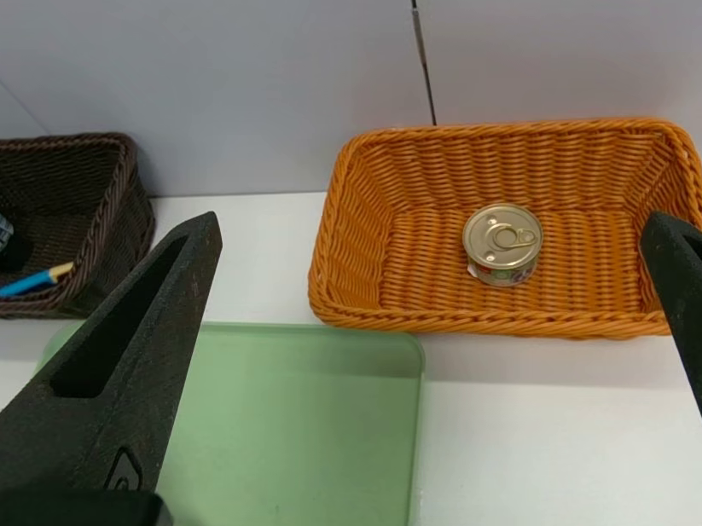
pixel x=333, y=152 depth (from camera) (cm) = 55.1
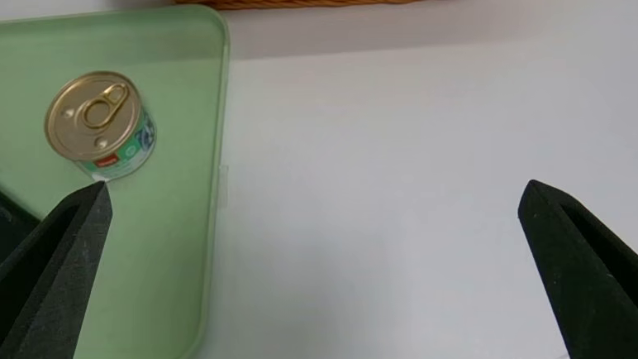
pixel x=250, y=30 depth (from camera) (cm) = 40.3
